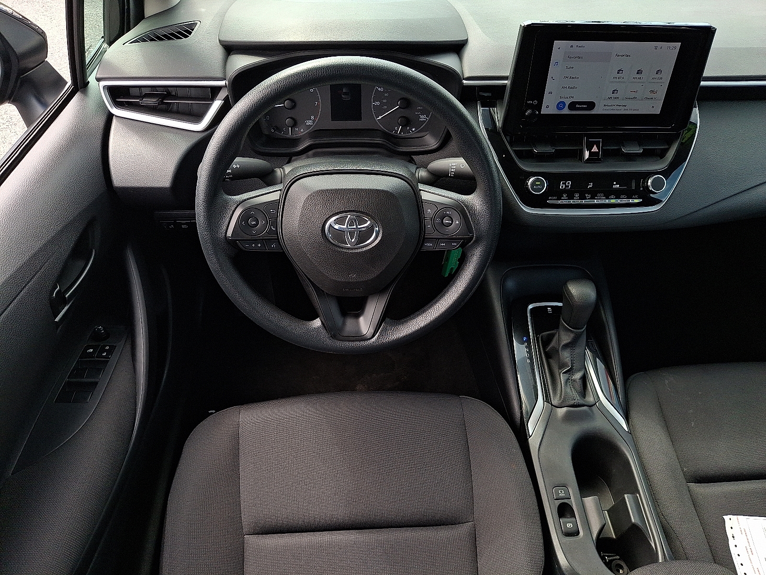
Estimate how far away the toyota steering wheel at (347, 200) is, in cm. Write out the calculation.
Endpoints: (195, 204), (501, 204)
True size ≈ 38.6 cm
Size in pixels = 501 - 195 = 306 px
Focal length ≈ 550 px
Distance = focal length * true size / size in pixels = 550 * 38.6 / 306 = 69.4 cm
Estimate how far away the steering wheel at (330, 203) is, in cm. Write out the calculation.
Endpoints: (196, 203), (501, 203)
True size ≈ 38.5 cm
Size in pixels = 501 - 196 = 305 px
Distance = focal length * true size / size in pixels = 550 * 38.5 / 305 = 69.4 cm
